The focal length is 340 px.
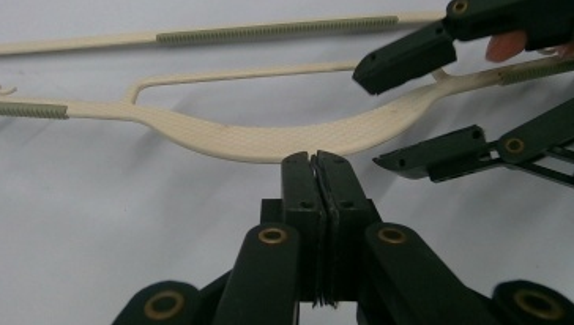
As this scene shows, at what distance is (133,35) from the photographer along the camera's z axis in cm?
21.6

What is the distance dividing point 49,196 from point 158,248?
0.220 feet

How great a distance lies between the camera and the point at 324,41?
0.217 metres

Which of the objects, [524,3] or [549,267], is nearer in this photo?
[524,3]

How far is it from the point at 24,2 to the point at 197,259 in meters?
0.214

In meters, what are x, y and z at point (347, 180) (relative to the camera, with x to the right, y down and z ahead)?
(0.015, 0.005, 0.086)

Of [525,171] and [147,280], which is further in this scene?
[147,280]

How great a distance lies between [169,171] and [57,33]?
0.127 meters

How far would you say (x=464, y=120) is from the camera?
0.198 m

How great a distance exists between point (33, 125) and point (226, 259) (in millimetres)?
137

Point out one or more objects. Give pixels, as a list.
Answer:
- hanger (259,141)

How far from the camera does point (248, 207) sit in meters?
0.176

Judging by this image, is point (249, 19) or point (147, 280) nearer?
point (147, 280)

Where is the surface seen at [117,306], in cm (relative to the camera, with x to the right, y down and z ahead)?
(-7.9, 6.7, 15.7)

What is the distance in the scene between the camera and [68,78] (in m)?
0.203

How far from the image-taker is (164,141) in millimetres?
189

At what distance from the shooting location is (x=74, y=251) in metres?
0.166

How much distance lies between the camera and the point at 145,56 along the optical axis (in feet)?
0.691
